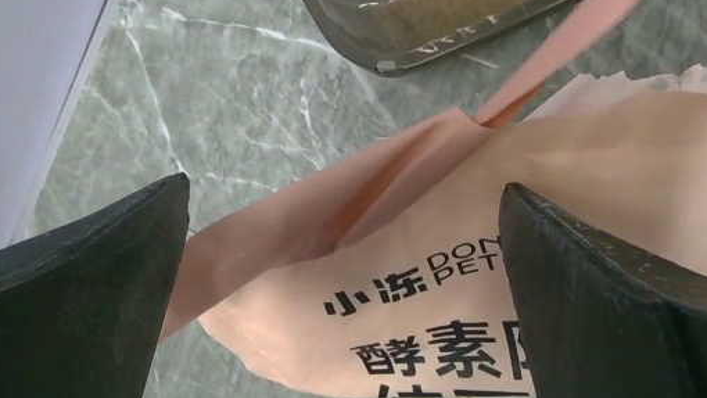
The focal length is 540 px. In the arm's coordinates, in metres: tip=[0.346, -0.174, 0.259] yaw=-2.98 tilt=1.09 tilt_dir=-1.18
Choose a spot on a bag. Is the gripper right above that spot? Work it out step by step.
Bag: at (356, 284)
Going straight down, the gripper lands at: (344, 194)
Gap right in the image: about -0.001 m
Gap up in the image: about -0.026 m
Image right, in the arm's axes = (cos(yaw), sin(yaw)) = (cos(-2.98), sin(-2.98)) = (-0.987, -0.161)
Image up, in the arm's axes = (-sin(yaw), cos(yaw)) = (0.161, -0.987)
Move = gap right * image right + gap up * image up = -0.001 * (-0.987, -0.161) + (-0.026) * (0.161, -0.987) = (-0.003, 0.026) m
Target = tip + move = (0.346, -0.174) + (-0.003, 0.026) = (0.343, -0.148) m
Distance to move = sqrt((-0.003)^2 + 0.026^2) = 0.026 m
Lined up (within 0.02 m)? 0.026 >= 0.02, so no
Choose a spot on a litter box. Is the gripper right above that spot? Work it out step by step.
Litter box: at (397, 28)
Going straight down, the gripper lands at: (344, 194)
Gap right in the image: about -0.040 m (measured in the arm's xy plane; from this camera angle, the point appears right of the landing spot)
Gap up in the image: about 0.102 m
Image right, in the arm's axes = (cos(yaw), sin(yaw)) = (cos(-2.98), sin(-2.98)) = (-0.987, -0.161)
Image up, in the arm's axes = (-sin(yaw), cos(yaw)) = (0.161, -0.987)
Move = gap right * image right + gap up * image up = -0.040 * (-0.987, -0.161) + 0.102 * (0.161, -0.987) = (0.056, -0.094) m
Target = tip + move = (0.346, -0.174) + (0.056, -0.094) = (0.402, -0.268) m
Distance to move = sqrt(0.056^2 + (-0.094)^2) = 0.109 m
Lined up (within 0.02 m)? 0.109 >= 0.02, so no
